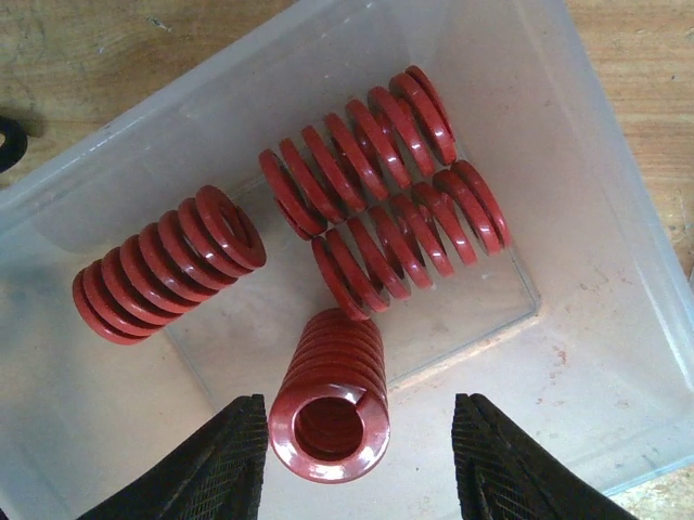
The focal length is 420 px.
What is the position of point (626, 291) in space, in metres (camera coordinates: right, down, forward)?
(0.059, 0.006, 0.090)

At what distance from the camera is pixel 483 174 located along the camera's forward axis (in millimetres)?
139

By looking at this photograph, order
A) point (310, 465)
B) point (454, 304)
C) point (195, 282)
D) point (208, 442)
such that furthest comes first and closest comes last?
point (454, 304)
point (195, 282)
point (310, 465)
point (208, 442)

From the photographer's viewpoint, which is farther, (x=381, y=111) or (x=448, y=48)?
(x=448, y=48)

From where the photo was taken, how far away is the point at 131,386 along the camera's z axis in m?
0.163

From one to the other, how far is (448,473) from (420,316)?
0.064m

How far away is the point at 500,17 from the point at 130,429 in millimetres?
198

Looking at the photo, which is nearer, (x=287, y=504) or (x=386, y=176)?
(x=386, y=176)

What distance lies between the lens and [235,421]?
0.255 feet

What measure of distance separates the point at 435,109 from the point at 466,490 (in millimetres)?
89

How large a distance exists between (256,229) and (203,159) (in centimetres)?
3.0

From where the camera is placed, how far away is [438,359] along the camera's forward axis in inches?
6.08

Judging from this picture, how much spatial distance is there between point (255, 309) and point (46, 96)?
0.105 meters

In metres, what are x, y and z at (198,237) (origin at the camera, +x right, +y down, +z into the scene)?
(-0.044, -0.008, 0.120)

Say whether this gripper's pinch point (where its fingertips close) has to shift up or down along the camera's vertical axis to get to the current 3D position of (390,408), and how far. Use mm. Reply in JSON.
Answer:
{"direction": "down", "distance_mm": 20}

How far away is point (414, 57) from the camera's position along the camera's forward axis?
137mm

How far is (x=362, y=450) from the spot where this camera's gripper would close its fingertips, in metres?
0.014

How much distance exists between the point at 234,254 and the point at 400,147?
0.189 ft

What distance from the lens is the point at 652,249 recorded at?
0.076m

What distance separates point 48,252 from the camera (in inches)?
6.15

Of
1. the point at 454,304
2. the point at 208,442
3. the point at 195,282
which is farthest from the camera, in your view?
the point at 454,304

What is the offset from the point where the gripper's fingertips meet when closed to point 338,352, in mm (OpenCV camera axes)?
(-5, -10, 19)

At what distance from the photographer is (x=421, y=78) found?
0.367 ft

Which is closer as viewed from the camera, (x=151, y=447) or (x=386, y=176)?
(x=386, y=176)

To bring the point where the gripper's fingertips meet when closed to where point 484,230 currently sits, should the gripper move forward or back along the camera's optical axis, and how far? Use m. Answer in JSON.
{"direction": "forward", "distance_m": 0.019}

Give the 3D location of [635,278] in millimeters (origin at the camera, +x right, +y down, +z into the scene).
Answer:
(57, 3, 84)

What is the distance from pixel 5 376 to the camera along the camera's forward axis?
165mm
